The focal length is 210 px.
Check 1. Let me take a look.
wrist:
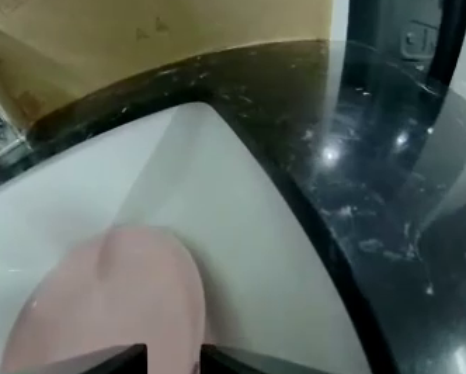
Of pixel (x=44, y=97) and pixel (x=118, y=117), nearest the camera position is pixel (x=118, y=117).
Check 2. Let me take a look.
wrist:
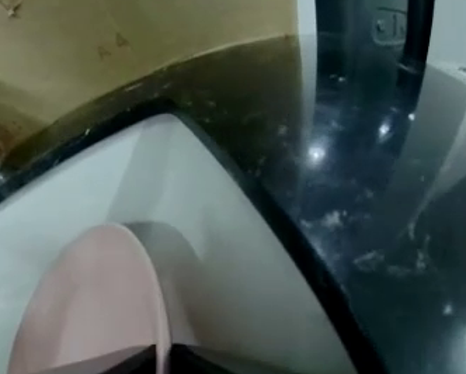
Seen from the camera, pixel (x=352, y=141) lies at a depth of nine centimetres.
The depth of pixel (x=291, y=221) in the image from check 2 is seven centimetres.
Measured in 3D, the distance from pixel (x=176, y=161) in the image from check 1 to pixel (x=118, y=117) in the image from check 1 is six centimetres.
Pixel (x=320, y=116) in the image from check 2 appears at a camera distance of eleven centimetres.
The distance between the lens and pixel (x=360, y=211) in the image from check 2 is six centimetres.
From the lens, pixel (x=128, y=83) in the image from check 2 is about twenty-three centimetres away.
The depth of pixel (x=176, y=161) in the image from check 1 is eighteen centimetres.
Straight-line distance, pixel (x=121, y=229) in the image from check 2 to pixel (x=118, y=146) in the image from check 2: seven centimetres.
